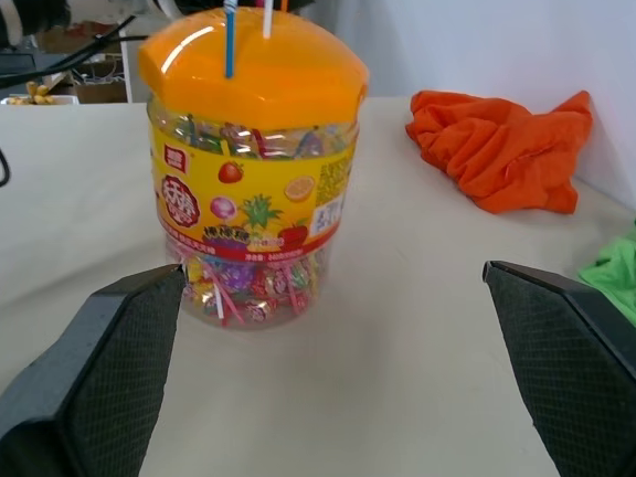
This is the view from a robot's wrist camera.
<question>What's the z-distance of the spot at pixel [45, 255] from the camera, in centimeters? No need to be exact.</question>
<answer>About 39 centimeters from the camera.</answer>
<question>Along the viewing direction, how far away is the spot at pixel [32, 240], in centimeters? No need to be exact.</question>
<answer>Around 40 centimeters.</answer>
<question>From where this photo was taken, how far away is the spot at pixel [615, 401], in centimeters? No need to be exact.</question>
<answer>About 6 centimeters.</answer>
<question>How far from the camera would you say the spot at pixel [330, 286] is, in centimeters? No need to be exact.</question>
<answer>Estimated at 41 centimeters.</answer>
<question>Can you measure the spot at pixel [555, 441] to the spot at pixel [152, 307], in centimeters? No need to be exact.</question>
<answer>My estimate is 8 centimeters.</answer>
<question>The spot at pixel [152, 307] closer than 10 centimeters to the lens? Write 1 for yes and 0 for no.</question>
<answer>1</answer>
